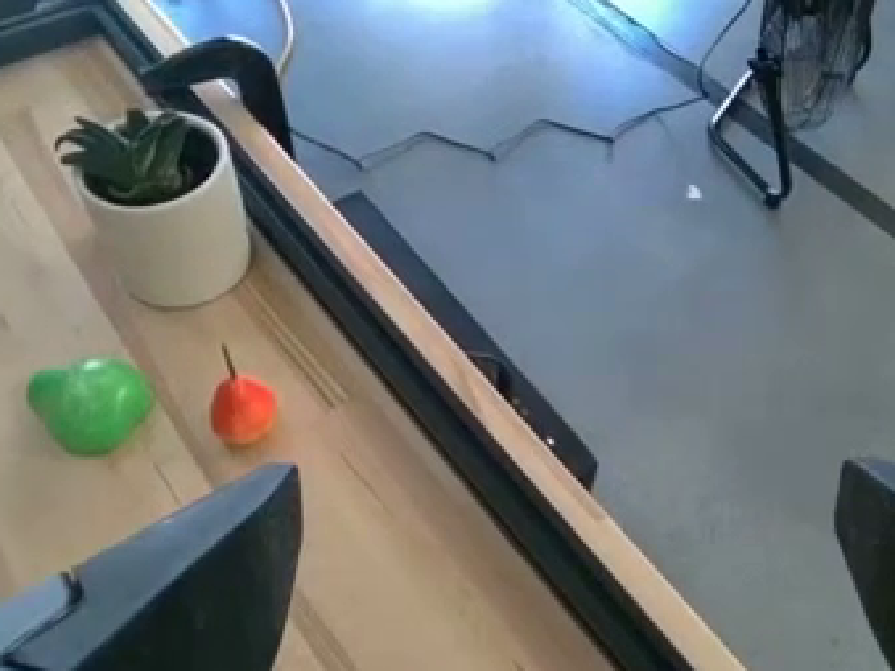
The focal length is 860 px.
Poking the green fruit at (93, 397) so it moves away from the image's vertical centre line: left or right side?
right

Suppose a fan blew on the small white plant pot at (175, 247) from the side that faces the centre of the picture. Which way would it get pushed, right or left?
left

After the wrist spins the camera 180 degrees about its viewing axis, where does the green fruit at (93, 397) appear, left or right?
right

